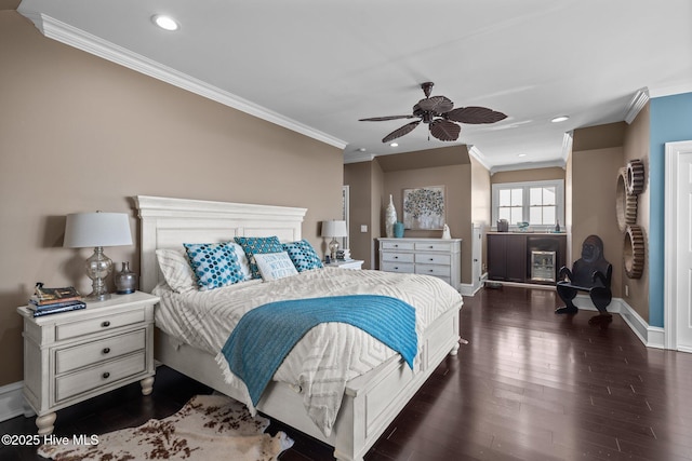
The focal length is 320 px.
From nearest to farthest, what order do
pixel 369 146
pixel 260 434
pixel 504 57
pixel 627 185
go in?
pixel 260 434 → pixel 504 57 → pixel 627 185 → pixel 369 146

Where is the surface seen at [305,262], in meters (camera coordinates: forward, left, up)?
(3.49, 0.44, -0.35)

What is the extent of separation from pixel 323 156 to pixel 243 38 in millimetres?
2547

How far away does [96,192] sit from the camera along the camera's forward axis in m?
2.50

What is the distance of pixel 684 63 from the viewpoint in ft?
9.04

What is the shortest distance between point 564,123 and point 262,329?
4685 mm

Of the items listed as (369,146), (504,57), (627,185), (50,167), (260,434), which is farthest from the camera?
(369,146)

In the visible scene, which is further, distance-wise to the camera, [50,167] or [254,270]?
[254,270]

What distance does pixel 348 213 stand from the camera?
254 inches

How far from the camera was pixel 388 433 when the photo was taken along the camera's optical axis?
75.8 inches

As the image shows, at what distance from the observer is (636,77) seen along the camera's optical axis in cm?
301

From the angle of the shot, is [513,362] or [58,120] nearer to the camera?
[58,120]

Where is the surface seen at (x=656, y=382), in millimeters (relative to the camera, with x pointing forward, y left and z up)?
(2525, -2430, -1192)

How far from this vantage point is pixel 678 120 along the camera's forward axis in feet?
10.5

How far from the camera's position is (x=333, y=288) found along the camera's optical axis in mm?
2521

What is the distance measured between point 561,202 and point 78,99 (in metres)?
8.01

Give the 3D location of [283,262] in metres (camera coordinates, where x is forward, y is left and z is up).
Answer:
(3.17, 0.61, -0.32)

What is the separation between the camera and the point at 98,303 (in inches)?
85.9

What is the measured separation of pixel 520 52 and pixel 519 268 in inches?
203

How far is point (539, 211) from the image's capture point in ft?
23.4

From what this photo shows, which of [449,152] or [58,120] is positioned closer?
[58,120]

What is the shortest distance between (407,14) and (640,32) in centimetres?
172

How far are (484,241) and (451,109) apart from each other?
4891 mm
